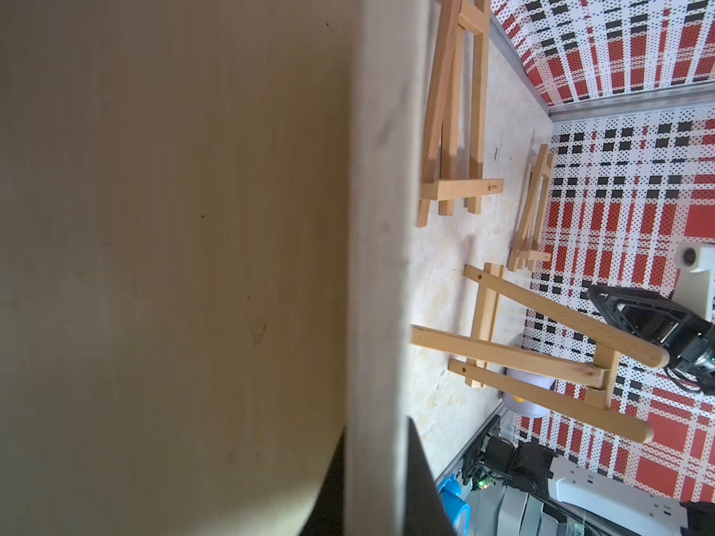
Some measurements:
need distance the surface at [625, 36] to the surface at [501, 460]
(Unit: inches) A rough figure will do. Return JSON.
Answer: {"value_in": 32}
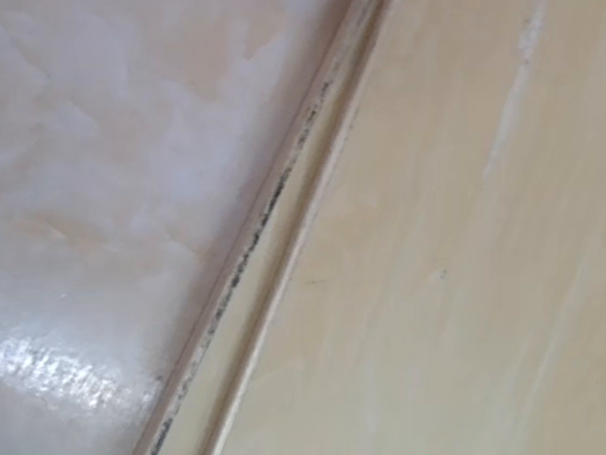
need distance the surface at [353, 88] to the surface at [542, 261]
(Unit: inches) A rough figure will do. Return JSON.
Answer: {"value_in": 4}
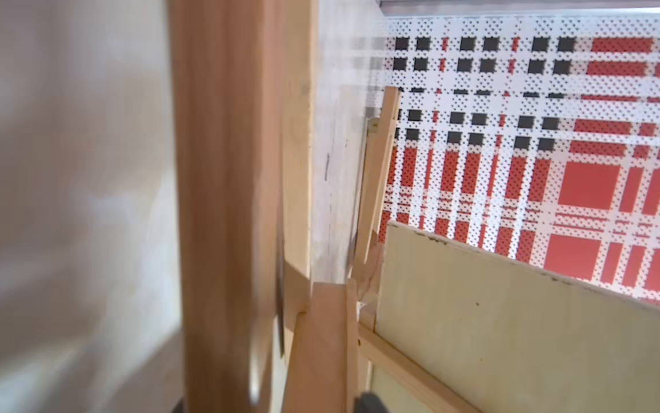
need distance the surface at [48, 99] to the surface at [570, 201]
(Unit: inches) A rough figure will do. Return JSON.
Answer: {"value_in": 30}
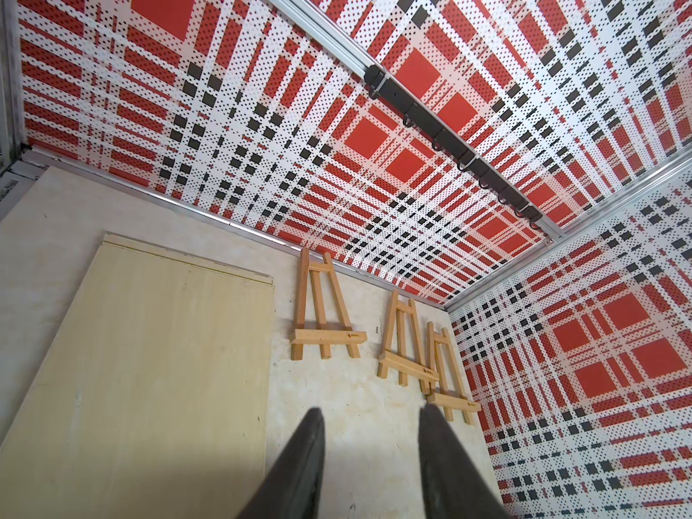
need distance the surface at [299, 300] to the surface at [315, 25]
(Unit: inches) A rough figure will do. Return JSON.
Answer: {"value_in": 19}
